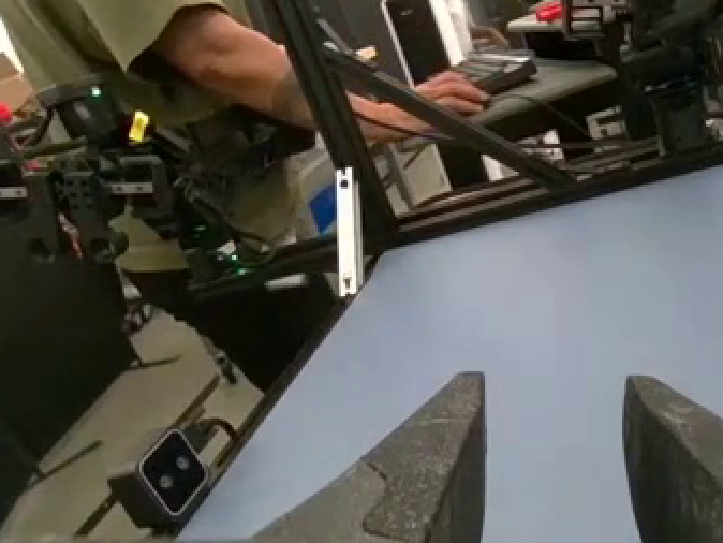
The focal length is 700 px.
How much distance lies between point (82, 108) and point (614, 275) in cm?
59.2

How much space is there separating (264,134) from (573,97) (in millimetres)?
481

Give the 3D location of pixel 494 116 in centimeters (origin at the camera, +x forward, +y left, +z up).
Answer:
(108.9, -21.3, 24.7)

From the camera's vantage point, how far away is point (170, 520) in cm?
45.3

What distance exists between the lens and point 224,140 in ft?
3.193

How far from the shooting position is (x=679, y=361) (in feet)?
1.248

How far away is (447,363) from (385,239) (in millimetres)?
363

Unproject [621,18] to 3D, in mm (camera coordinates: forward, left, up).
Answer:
(547, -214, 210)

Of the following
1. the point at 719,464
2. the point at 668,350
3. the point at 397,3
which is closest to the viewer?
the point at 719,464

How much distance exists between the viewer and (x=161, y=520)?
456 millimetres

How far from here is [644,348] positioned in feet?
1.329

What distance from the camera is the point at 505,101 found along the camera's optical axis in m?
1.126

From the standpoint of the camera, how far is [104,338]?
3.289 meters

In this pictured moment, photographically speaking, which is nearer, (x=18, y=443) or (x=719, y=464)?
(x=719, y=464)

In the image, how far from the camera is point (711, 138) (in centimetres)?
68.9

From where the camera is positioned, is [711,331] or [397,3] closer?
[711,331]

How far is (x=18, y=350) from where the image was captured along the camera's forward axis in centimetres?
287.3

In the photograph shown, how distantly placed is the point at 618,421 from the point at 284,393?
0.927ft

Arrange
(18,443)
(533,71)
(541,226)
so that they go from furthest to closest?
(18,443), (533,71), (541,226)

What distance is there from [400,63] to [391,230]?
1.217m

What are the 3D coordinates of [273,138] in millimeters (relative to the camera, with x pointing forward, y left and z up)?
(1002, 116, 184)

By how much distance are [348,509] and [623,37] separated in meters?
0.690
